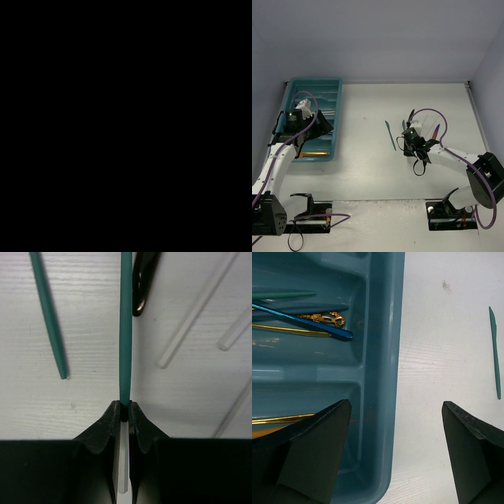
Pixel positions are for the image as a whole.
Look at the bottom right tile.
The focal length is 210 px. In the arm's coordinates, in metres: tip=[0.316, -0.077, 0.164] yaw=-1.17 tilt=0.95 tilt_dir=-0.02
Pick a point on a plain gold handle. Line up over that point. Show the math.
Plain gold handle: at (269, 421)
Going straight down, the gripper lands at: (354, 391)
Gap right in the image ≈ -0.088 m
Gap up in the image ≈ -0.033 m
Image right, in the arm's axes = (cos(yaw), sin(yaw)) = (cos(-1.17), sin(-1.17)) = (0.390, -0.921)
Image up, in the arm's axes = (-sin(yaw), cos(yaw)) = (0.921, 0.390)
Move = gap right * image right + gap up * image up = -0.088 * (0.390, -0.921) + (-0.033) * (0.921, 0.390) = (-0.065, 0.068) m
New position = tip + move = (0.316, -0.077) + (-0.065, 0.068) = (0.251, -0.009) m
Length of the move = sqrt((-0.065)^2 + 0.068^2) = 0.094 m
Lined up before the move (within 0.02 m)? 0.094 >= 0.02, so no
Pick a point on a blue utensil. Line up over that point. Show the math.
Blue utensil: at (295, 317)
Going straight down, the gripper lands at: (354, 391)
Gap right in the image ≈ -0.059 m
Gap up in the image ≈ 0.083 m
Image right, in the arm's axes = (cos(yaw), sin(yaw)) = (cos(-1.17), sin(-1.17)) = (0.390, -0.921)
Image up, in the arm's axes = (-sin(yaw), cos(yaw)) = (0.921, 0.390)
Move = gap right * image right + gap up * image up = -0.059 * (0.390, -0.921) + 0.083 * (0.921, 0.390) = (0.053, 0.087) m
New position = tip + move = (0.316, -0.077) + (0.053, 0.087) = (0.369, 0.010) m
Length of the move = sqrt(0.053^2 + 0.087^2) = 0.102 m
Lined up before the move (within 0.02 m)? 0.102 >= 0.02, so no
